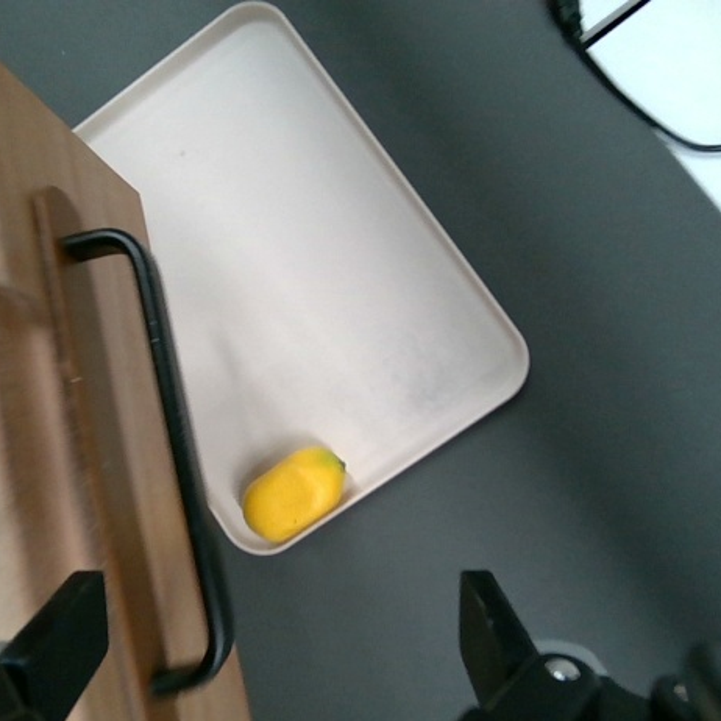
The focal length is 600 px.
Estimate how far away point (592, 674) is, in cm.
9.3
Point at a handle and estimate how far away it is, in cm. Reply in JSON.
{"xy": [100, 242], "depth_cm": 20.7}
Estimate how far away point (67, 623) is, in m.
0.119
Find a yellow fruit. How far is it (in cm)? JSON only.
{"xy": [298, 490], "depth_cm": 43.0}
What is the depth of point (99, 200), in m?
0.263
